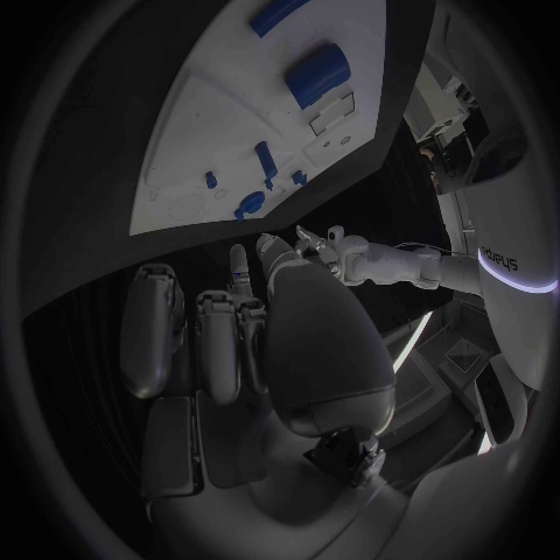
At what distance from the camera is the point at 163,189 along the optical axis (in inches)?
6.38

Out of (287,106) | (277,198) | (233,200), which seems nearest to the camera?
(287,106)

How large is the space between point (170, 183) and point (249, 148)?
0.335ft

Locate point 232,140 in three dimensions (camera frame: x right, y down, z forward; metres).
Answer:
(-0.049, -0.123, 0.145)

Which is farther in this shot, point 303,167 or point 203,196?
point 303,167

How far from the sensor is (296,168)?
30.1 cm

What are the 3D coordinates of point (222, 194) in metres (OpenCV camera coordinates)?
(-0.098, -0.121, 0.256)

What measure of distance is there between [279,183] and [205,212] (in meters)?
0.170

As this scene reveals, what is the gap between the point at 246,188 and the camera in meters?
0.283

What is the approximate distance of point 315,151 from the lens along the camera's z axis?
0.259m

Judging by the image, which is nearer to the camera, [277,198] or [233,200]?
[233,200]

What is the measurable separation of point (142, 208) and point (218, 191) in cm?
12.6

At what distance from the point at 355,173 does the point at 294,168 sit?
0.392 m

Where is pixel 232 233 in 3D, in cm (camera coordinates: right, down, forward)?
(-14.4, -11.7, 49.7)

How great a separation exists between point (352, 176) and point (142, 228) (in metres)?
0.711

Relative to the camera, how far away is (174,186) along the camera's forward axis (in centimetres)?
15.3

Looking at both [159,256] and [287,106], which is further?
[159,256]

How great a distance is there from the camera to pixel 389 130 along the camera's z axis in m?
0.276

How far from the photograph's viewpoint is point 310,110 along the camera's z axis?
154 mm

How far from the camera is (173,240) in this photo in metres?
0.302

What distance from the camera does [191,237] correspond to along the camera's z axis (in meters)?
0.346

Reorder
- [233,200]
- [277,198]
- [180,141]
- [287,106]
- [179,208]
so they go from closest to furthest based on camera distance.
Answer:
[180,141]
[287,106]
[179,208]
[233,200]
[277,198]

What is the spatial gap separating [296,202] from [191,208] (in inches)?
15.90
